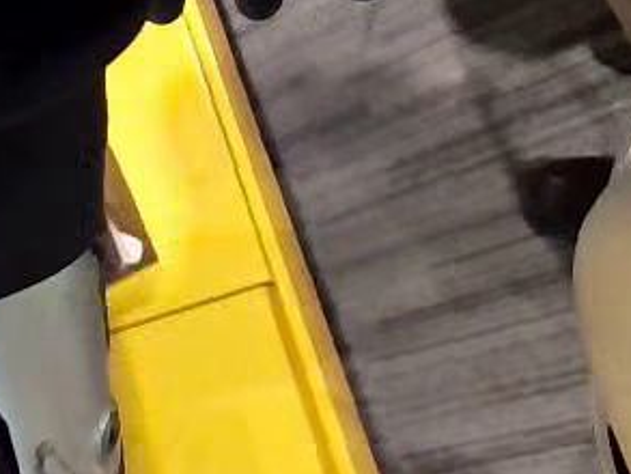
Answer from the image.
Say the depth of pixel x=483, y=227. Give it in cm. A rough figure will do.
62 cm.
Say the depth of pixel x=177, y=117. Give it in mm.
It's about 453 mm away.
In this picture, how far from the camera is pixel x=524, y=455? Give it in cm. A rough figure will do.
Estimated at 62 cm.
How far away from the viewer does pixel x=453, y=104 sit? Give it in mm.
The depth is 625 mm.
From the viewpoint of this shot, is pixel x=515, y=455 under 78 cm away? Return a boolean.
true
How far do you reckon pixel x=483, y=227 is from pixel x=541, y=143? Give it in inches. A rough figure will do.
Roughly 3 in in a straight line.
